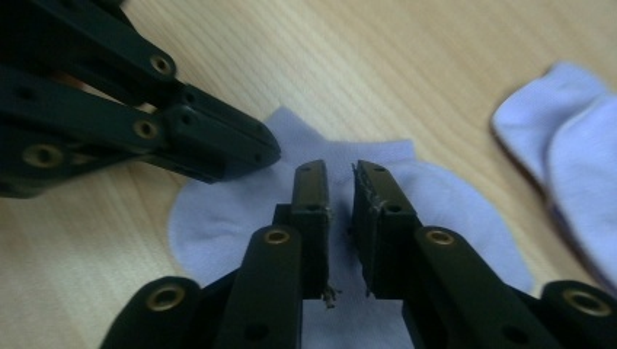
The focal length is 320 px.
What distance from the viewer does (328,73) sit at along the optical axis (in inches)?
5.85

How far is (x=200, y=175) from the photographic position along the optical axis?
10.3 centimetres

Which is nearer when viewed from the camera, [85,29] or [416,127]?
[85,29]

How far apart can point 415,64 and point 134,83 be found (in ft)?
0.41

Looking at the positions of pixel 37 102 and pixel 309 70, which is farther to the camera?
pixel 309 70

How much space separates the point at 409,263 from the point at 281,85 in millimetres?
100

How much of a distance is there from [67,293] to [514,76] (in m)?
0.21

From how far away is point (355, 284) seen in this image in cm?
9.8

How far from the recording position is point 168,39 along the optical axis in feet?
0.48

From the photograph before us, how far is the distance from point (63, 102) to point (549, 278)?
0.17m

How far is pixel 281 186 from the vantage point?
0.351 ft

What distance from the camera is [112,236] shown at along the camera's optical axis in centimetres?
11.5

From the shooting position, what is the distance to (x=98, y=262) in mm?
112

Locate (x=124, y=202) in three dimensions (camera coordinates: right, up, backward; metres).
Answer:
(-0.070, -0.011, -0.120)

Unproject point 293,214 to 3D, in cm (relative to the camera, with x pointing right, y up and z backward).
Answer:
(-0.3, -0.9, -7.4)

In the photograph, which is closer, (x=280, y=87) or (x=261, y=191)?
(x=261, y=191)

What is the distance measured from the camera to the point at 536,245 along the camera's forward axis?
0.430ft
